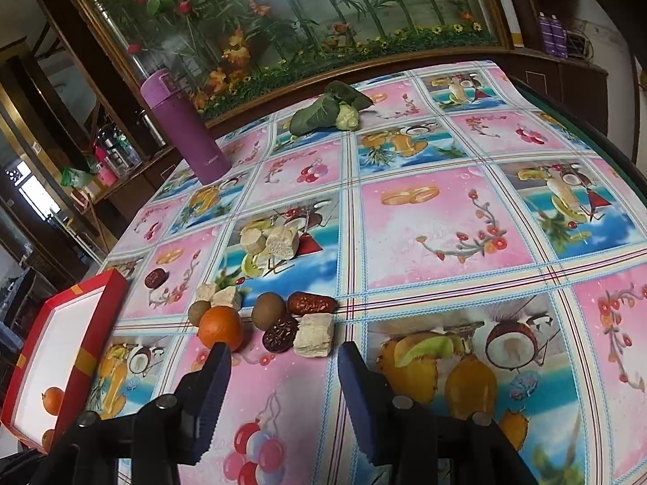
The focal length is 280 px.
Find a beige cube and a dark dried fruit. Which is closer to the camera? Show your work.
Beige cube: at (314, 335), depth: about 15.0 cm
Dark dried fruit: at (302, 302), depth: about 17.8 cm
Compare the depths: 15.0 < 17.8
Closer to the camera: beige cube
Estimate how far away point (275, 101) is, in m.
1.085
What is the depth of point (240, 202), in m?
0.353
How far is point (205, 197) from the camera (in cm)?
42.9
